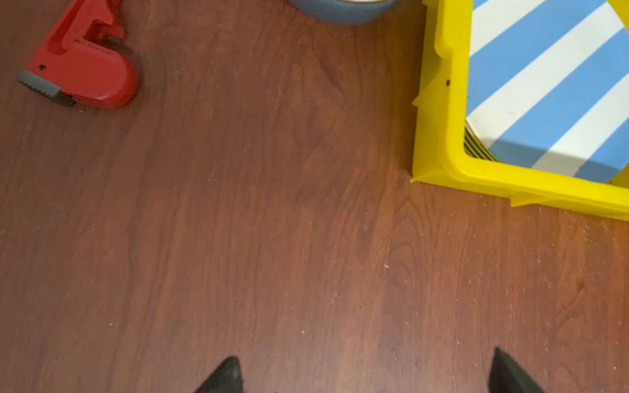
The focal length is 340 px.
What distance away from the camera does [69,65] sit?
10.14 inches

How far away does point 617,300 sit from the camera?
294 millimetres

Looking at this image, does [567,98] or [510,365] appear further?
[567,98]

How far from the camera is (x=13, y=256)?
0.26m

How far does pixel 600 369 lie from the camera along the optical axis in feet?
0.94

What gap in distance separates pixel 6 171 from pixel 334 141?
22.6 cm

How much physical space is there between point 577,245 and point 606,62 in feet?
0.54

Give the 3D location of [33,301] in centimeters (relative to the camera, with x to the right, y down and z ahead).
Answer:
(-18.0, 6.2, 25.9)

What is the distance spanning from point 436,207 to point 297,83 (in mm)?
158

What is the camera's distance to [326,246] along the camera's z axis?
0.913ft

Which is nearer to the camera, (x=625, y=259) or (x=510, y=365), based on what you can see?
(x=510, y=365)

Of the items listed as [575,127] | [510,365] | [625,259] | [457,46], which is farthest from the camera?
[625,259]

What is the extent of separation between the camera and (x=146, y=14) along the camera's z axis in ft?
0.94

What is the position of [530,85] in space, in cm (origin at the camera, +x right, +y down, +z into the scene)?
(18.3, -8.8, 25.8)

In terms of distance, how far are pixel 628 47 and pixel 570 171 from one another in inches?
5.70

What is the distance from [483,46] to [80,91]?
0.989 ft

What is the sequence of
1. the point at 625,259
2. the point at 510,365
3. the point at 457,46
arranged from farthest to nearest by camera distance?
the point at 625,259 → the point at 457,46 → the point at 510,365

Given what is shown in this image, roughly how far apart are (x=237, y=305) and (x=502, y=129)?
242mm

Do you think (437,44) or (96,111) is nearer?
(437,44)

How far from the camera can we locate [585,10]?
272mm

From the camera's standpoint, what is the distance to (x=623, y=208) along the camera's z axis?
0.661 ft

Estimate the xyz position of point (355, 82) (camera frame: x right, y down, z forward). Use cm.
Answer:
(3.8, -9.5, 29.6)

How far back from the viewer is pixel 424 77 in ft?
0.93
